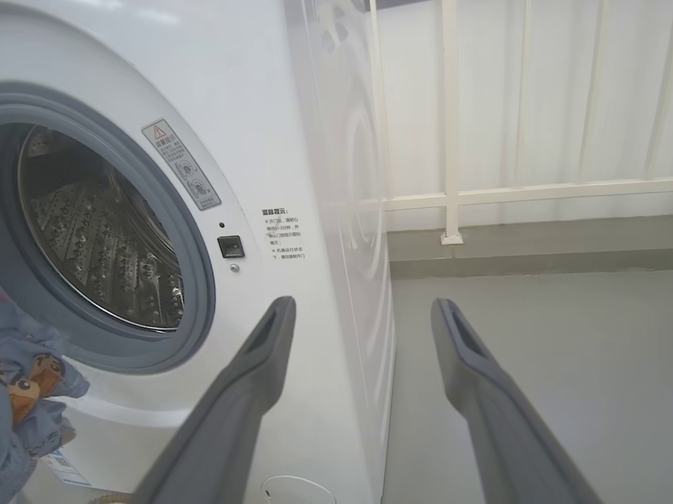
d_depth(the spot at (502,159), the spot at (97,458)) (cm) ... 54.0
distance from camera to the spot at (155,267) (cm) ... 71.3
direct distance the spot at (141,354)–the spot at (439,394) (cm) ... 54.2
